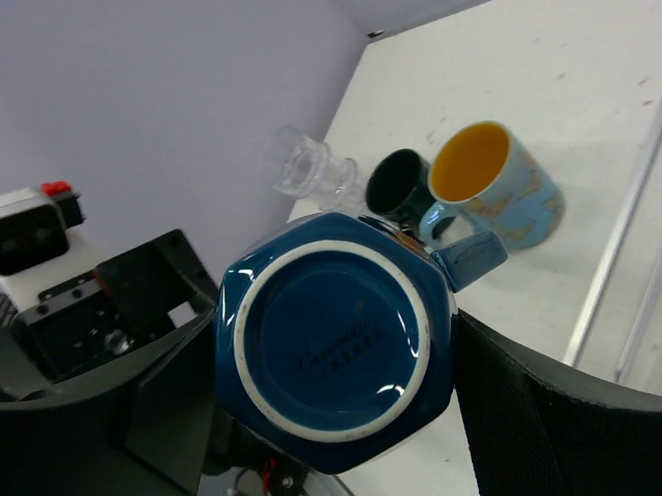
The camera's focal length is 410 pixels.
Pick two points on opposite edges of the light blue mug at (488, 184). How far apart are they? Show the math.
True size ≈ 12.4 cm
Edge pixels: (428, 182), (557, 187)
Size in pixels = √((557 - 428)² + (187 - 182)²) = 129 px
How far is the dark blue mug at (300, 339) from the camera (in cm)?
10.4
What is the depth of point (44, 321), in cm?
23.6
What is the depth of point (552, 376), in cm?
7.8
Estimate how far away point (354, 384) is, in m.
0.101
